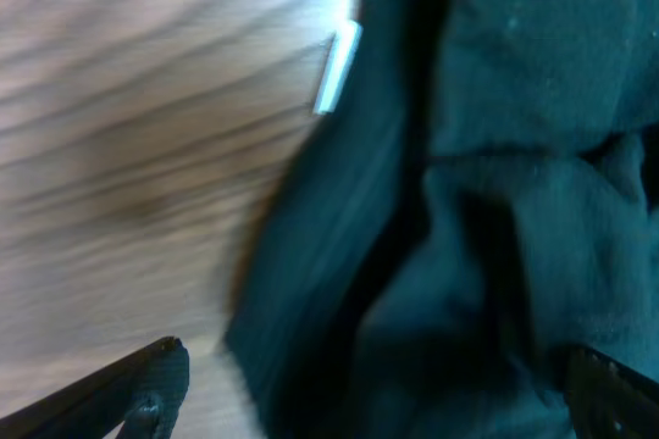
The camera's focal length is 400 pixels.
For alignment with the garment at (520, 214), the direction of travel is right.
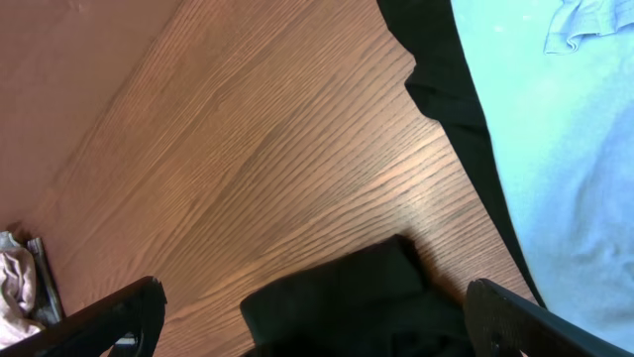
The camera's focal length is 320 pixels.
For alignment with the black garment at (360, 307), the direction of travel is right.
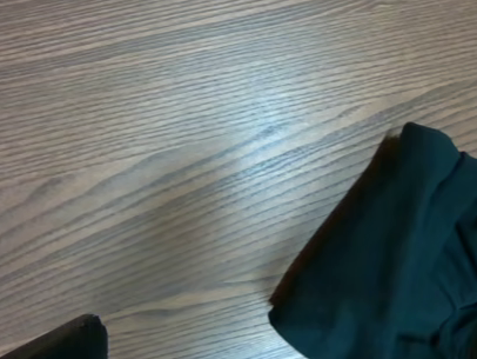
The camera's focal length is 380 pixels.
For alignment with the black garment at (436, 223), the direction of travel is right.
